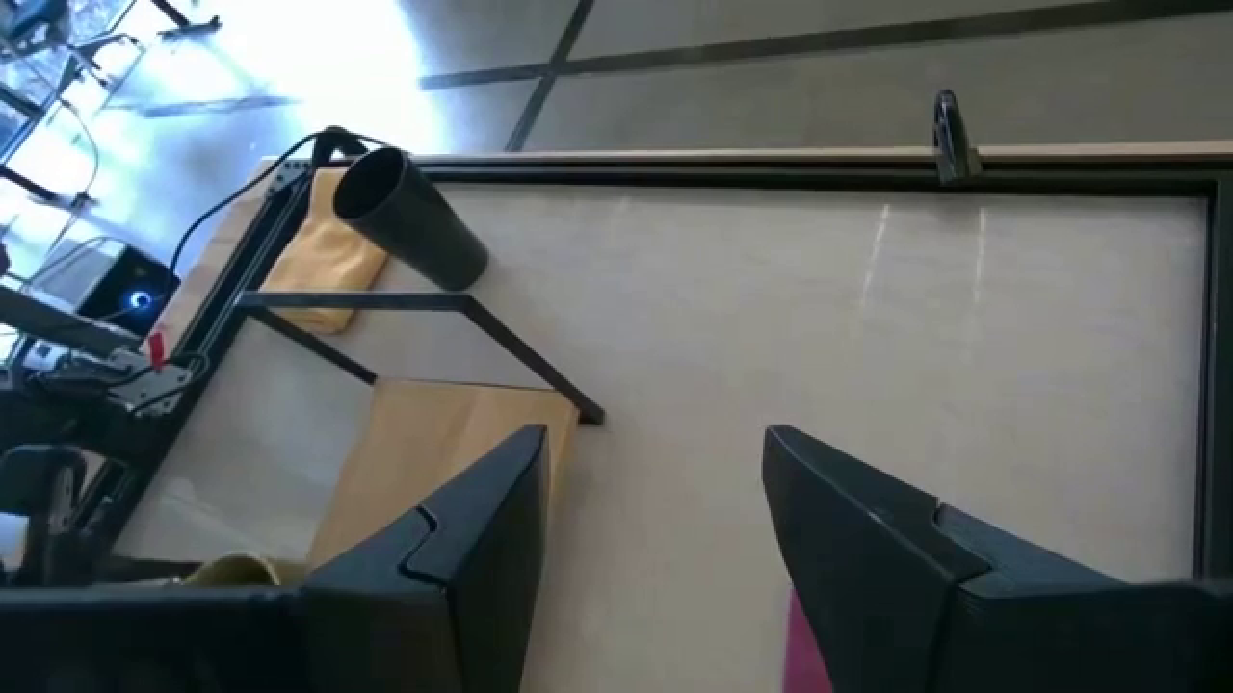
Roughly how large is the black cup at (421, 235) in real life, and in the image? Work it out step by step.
True size ≈ 14.3 cm
Opposite edges: (352, 166), (470, 284)
Size in the image = √((470 - 352)² + (284 - 166)²) = 167 px
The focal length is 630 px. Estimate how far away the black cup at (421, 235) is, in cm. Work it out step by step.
Distance = focal length × true size / size in the image = 630 × 14.3 / 167 = 53.9 cm
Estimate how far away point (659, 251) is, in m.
0.527
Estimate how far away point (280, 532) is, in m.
0.560
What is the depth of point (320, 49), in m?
3.172
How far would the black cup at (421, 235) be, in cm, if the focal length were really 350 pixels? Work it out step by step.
Distance = focal length × true size / size in the image = 350 × 14.3 / 167 = 30.0 cm
